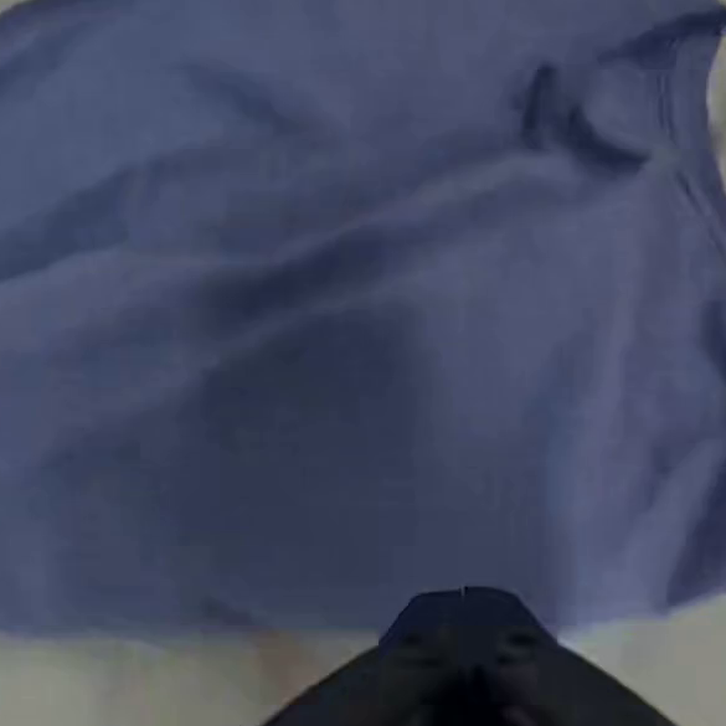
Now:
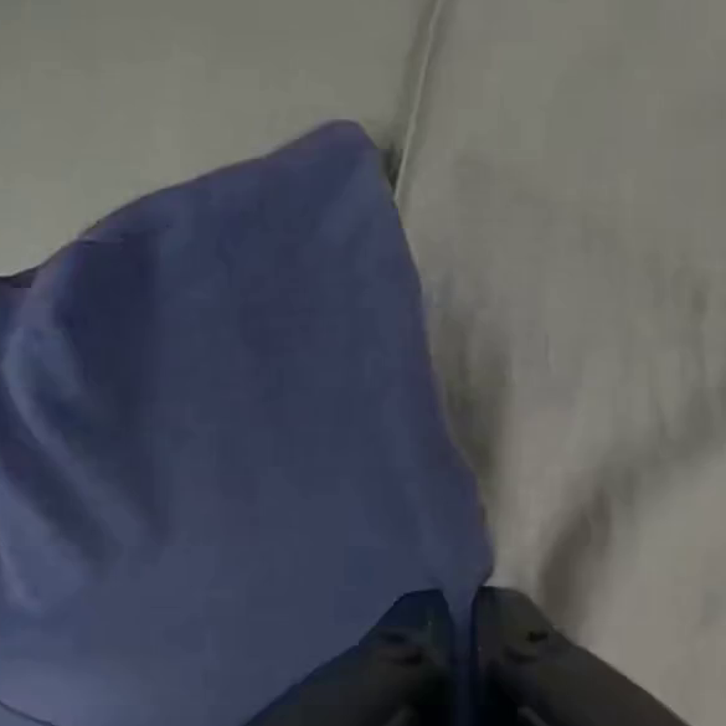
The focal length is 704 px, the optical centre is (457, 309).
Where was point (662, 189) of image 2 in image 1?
out of view
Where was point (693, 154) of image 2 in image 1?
out of view
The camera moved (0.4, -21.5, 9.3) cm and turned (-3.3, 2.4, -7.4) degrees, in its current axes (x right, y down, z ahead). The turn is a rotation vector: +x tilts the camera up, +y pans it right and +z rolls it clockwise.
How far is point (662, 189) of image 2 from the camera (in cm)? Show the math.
Same point in image 1: out of view, so can't triangulate
Depth by eye ≈ 21.5 cm
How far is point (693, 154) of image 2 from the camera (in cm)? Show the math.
Same point in image 1: out of view, so can't triangulate
Depth by eye ≈ 22.0 cm
